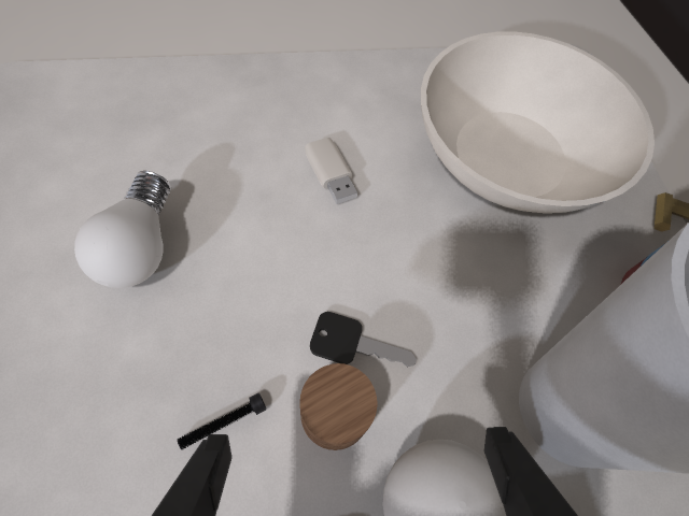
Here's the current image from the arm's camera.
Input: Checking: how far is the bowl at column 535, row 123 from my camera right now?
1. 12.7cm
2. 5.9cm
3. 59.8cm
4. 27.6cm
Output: 4. 27.6cm
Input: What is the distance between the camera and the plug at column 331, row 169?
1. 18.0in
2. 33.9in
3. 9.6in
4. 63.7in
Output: 3. 9.6in
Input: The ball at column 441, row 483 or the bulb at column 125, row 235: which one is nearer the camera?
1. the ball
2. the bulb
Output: 1. the ball
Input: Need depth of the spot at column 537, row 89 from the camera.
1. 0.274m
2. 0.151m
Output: 1. 0.274m
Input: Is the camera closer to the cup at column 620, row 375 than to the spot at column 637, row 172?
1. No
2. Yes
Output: 2. Yes
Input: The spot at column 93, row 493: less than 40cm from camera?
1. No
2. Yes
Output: 2. Yes
